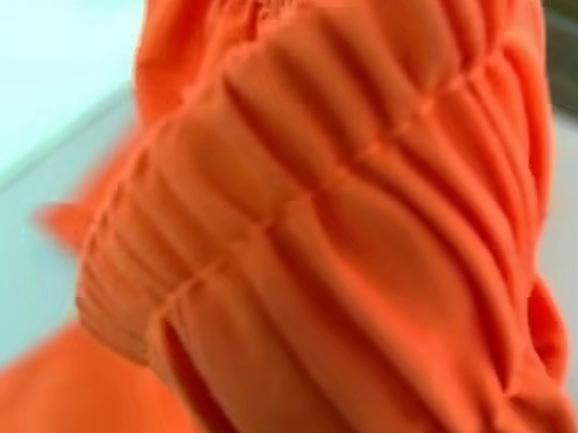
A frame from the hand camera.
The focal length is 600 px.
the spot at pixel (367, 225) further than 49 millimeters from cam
yes
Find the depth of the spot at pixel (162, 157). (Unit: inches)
The camera is 3.6 inches from the spot at pixel (162, 157).
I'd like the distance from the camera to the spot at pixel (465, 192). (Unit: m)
0.092 meters or so.
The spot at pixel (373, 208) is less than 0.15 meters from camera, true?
yes
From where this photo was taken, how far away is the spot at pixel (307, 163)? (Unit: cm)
Approximately 8.8 centimeters.
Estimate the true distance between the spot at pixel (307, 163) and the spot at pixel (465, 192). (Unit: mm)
Around 25 millimeters, point to point.
